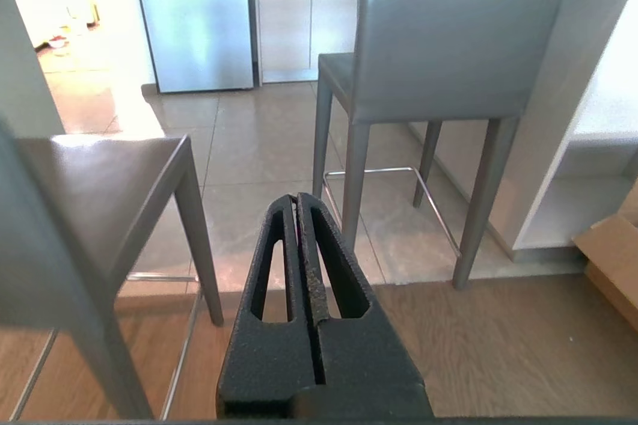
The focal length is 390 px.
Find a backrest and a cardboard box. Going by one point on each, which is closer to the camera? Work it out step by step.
Backrest: pixel (448, 53), depth ≈ 74.6 cm
Cardboard box: pixel (612, 244), depth ≈ 100.6 cm
Comparison: 74.6 < 100.6
Answer: backrest
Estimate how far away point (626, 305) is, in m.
1.047
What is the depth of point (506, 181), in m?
1.139
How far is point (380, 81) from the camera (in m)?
0.779
